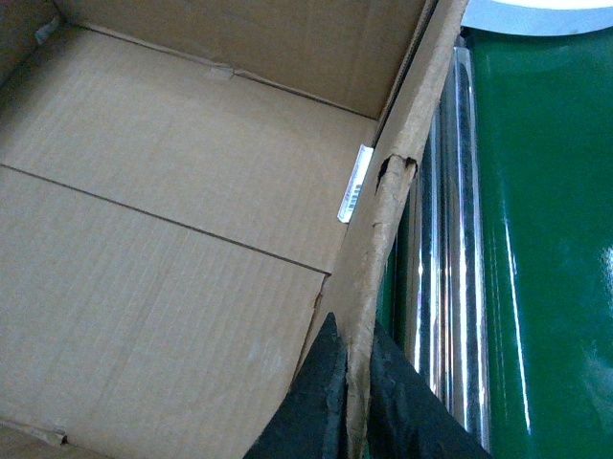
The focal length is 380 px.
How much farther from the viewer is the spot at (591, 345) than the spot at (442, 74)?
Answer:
19.3 centimetres.
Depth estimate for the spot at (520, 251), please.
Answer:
35.1 centimetres.
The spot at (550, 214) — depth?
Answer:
37.0 centimetres.
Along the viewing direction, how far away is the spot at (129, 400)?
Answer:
22.6 centimetres.
